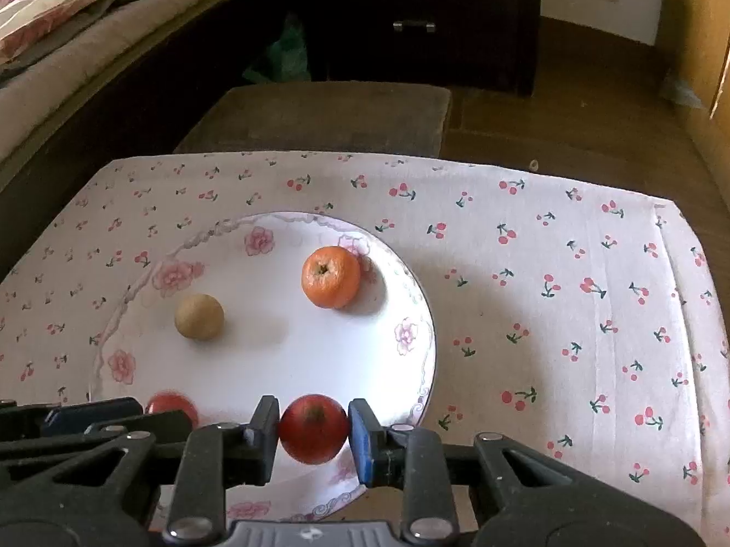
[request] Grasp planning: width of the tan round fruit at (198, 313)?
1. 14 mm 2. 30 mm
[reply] 2
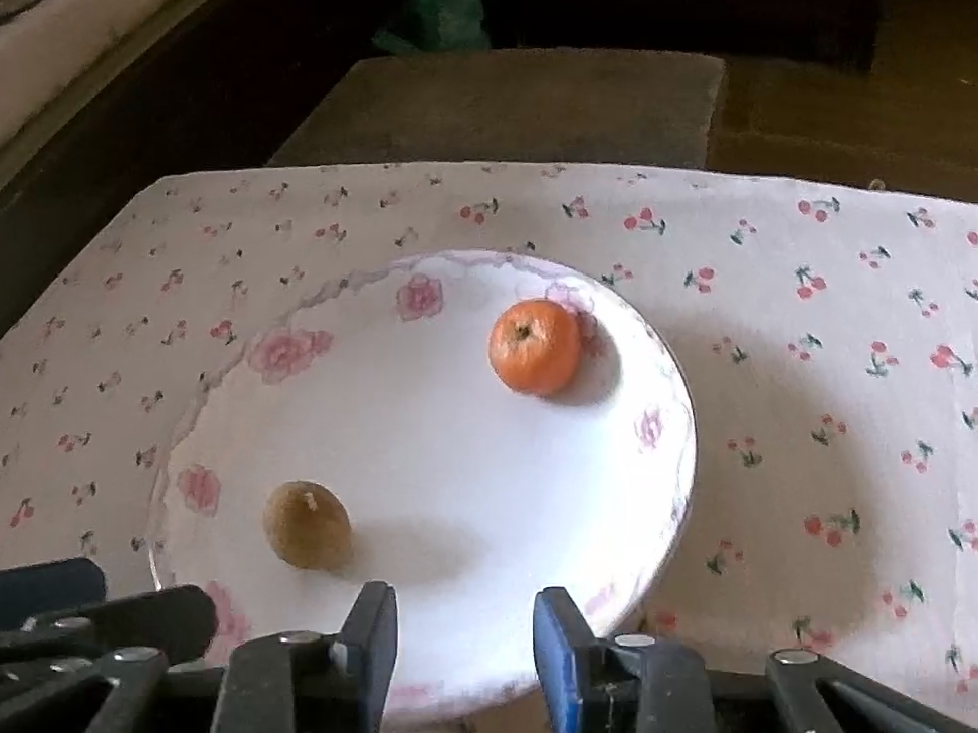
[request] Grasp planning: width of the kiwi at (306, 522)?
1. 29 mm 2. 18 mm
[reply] 1
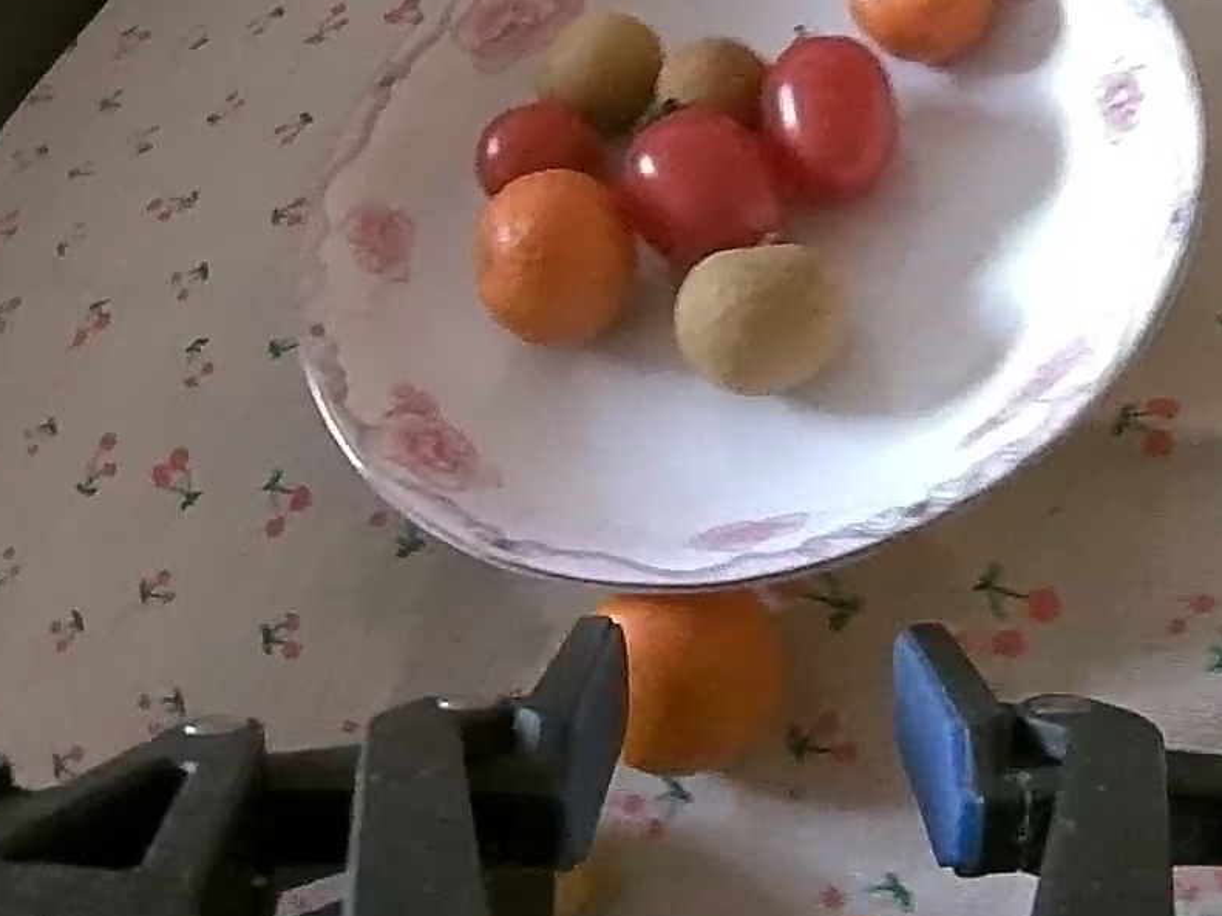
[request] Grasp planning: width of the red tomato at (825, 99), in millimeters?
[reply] 27 mm
